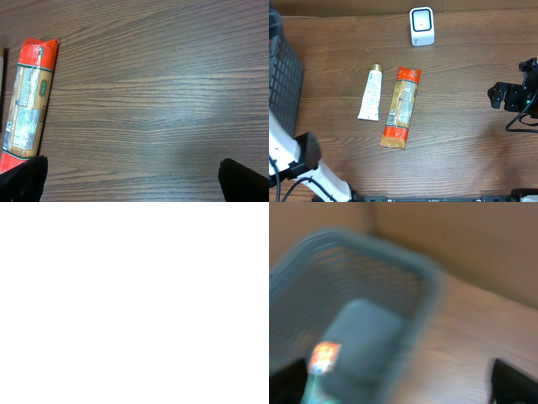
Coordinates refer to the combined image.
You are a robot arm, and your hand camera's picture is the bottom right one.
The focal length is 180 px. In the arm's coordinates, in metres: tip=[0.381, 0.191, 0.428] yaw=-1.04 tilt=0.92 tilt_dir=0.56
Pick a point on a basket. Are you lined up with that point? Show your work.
Basket: pixel (384, 264)
Going straight down, the gripper lands at: (402, 389)
Offset right in the picture: about -0.032 m
Offset up in the picture: about 0.222 m
Picture right, in the arm's axes = (cos(yaw), sin(yaw)) = (cos(-1.04), sin(-1.04)) = (0.506, -0.862)
Picture up, in the arm's axes = (-sin(yaw), cos(yaw)) = (0.862, 0.506)
Move = offset right * picture right + offset up * picture up = -0.032 * (0.506, -0.862) + 0.222 * (0.862, 0.506) = (0.175, 0.140) m
Target = tip + move = (0.381, 0.191) + (0.175, 0.140) = (0.556, 0.331) m
Length of the move = sqrt(0.175^2 + 0.140^2) = 0.224 m
Lined up (within 0.02 m)? 0.224 >= 0.02, so no
